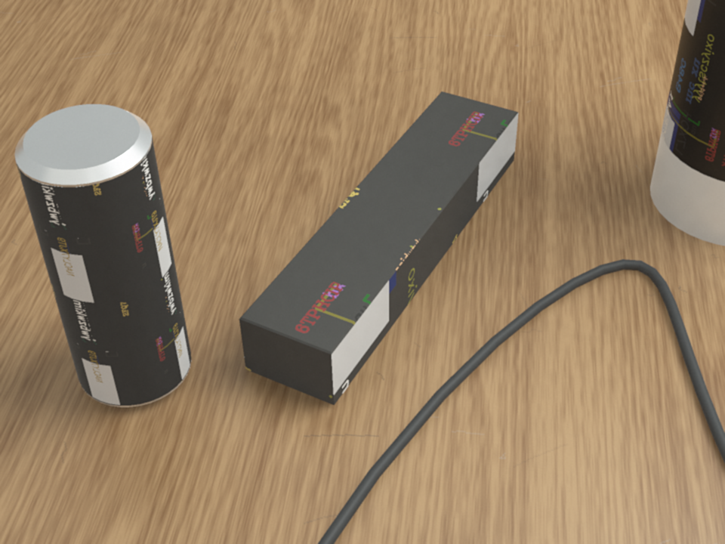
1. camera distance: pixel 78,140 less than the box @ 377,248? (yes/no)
Yes
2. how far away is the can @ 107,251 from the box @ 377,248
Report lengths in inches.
5.6 in
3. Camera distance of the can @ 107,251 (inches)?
16.6 in
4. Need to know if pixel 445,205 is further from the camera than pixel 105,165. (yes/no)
Yes
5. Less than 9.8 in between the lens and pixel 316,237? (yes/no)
No
